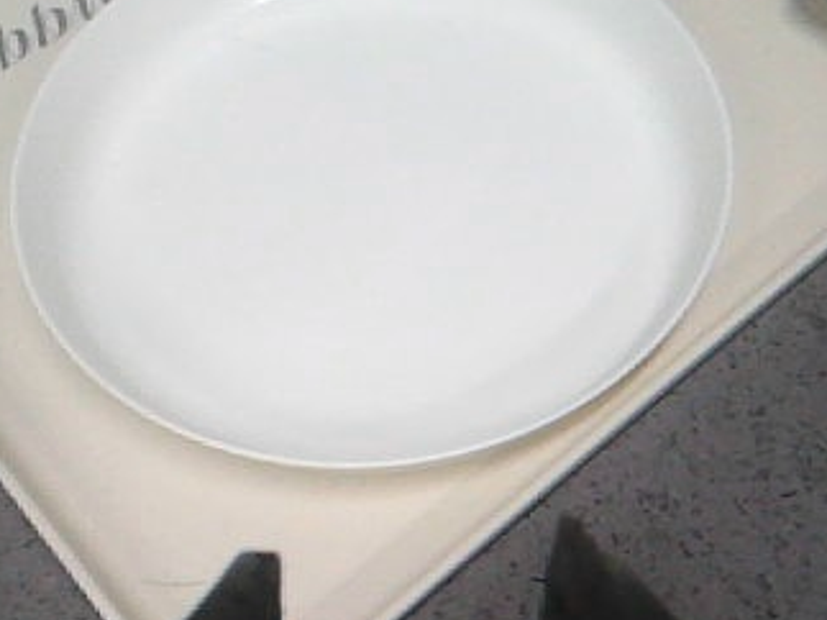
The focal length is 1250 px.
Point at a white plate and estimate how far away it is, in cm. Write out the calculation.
Position in the image: (372, 180)
Opposite edges: (14, 185), (728, 185)
Apparent size = 728 - 14 = 714 px
Real size: about 18.2 cm
Depth = focal length * real size / apparent size = 1250 * 18.2 / 714 = 31.9 cm
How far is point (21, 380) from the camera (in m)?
0.315
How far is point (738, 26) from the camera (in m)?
0.365
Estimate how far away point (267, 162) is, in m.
0.345
